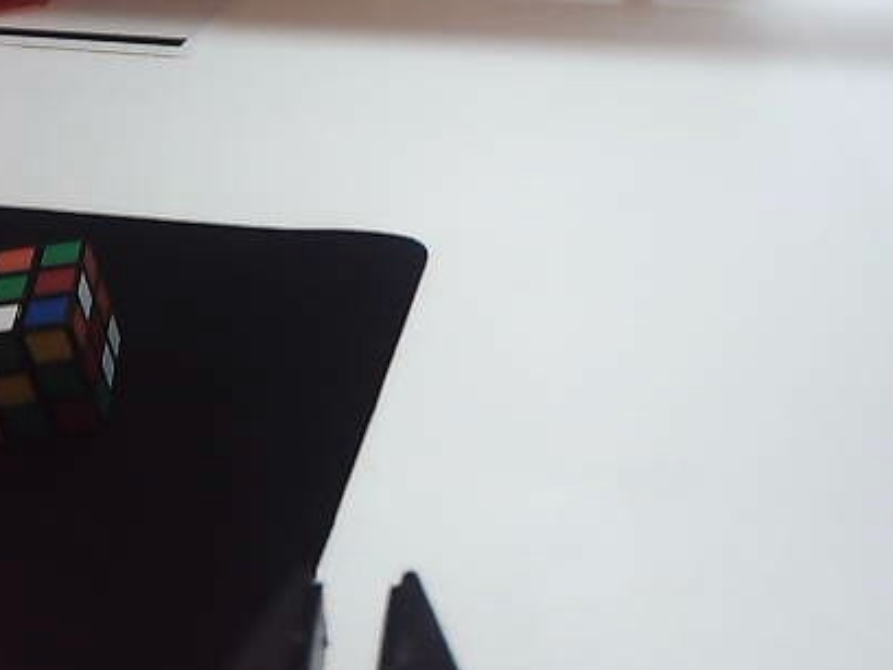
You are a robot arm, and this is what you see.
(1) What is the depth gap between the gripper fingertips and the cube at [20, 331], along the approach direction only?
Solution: Approx. 9.4 inches.
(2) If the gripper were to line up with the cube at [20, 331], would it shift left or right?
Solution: Left.
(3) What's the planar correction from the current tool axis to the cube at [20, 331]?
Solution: Left by 6.4 inches, then down by 6.0 inches.
